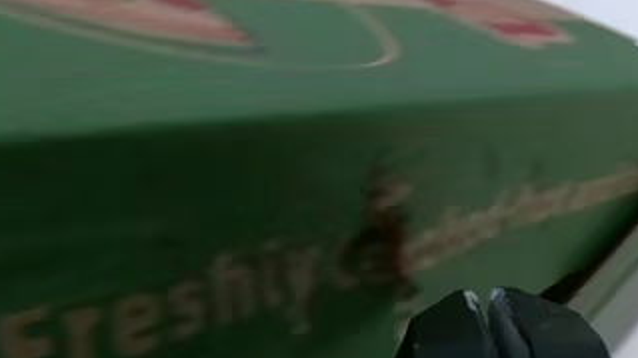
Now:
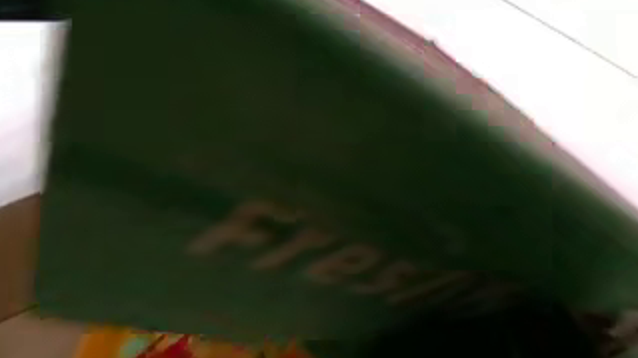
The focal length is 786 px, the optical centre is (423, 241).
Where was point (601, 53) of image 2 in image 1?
out of view
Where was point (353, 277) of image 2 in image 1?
on the gripper
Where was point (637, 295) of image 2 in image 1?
on the gripper
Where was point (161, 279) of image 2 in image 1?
on the gripper
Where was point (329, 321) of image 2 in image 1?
on the gripper
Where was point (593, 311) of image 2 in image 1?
on the gripper
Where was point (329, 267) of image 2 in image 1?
on the gripper
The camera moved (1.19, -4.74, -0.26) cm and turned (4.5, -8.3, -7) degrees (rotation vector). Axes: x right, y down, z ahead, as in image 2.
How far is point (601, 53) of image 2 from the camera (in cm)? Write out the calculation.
In image 1: out of view, so can't triangulate
Depth by eye ≈ 36.2 cm
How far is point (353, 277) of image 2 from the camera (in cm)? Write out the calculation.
In image 1: it moves with the camera, so can't triangulate
Depth by eye ≈ 6.9 cm
